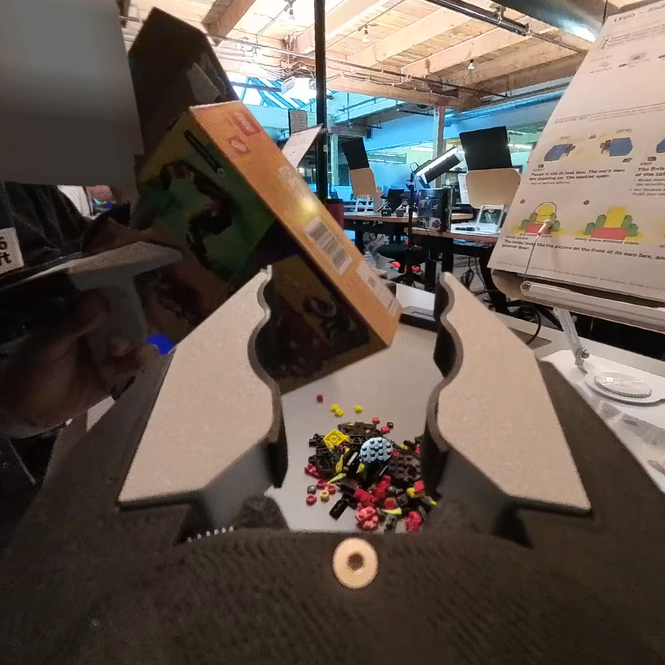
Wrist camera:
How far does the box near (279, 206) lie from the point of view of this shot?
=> 189 millimeters
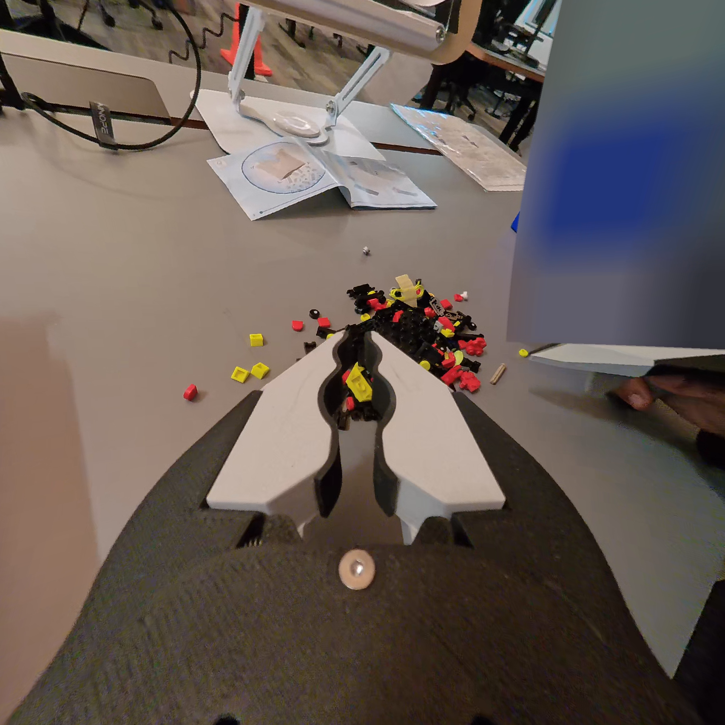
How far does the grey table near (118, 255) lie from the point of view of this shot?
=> 214 millimeters
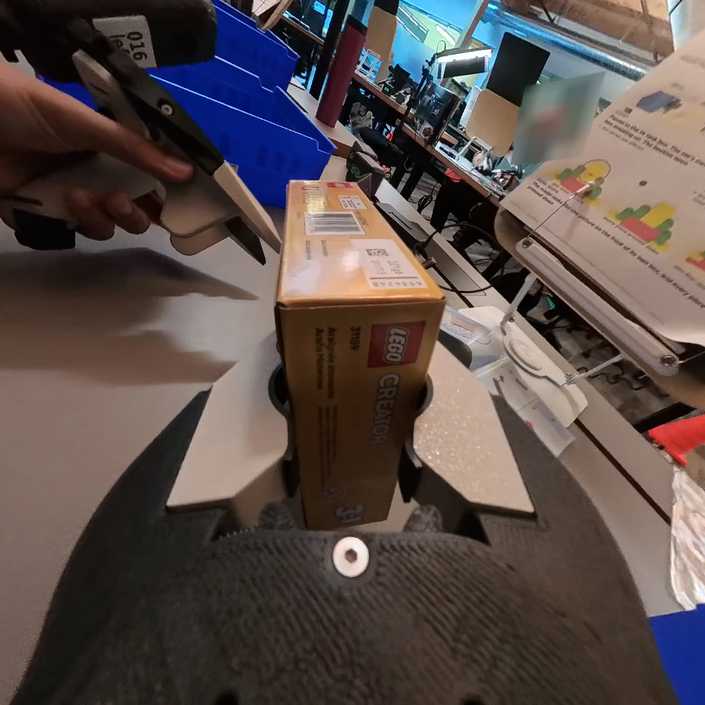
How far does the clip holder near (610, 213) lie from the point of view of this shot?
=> 339 millimeters
